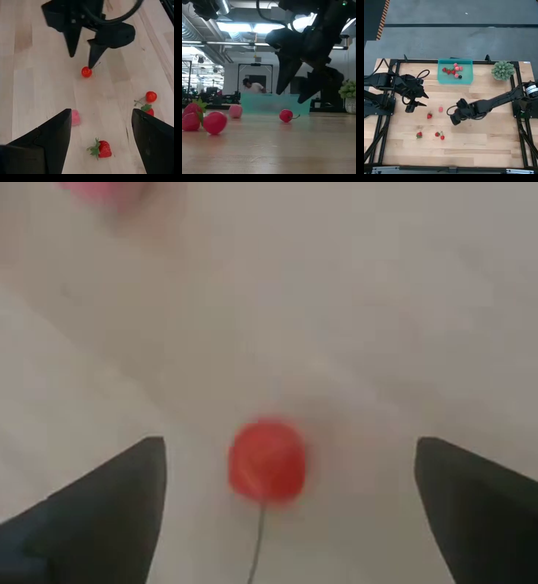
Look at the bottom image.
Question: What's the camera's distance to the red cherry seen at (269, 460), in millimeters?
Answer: 138 millimeters

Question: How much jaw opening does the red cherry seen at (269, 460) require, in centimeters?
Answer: 2.4 centimeters

